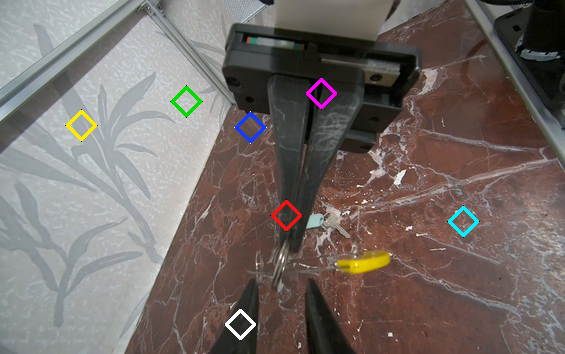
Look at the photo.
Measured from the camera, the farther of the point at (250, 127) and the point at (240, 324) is the point at (250, 127).
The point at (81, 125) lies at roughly 18.0 inches from the camera.
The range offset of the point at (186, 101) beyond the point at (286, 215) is 23.2 inches.
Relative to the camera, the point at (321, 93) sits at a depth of 3.8 inches.
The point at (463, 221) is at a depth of 9.2 inches.
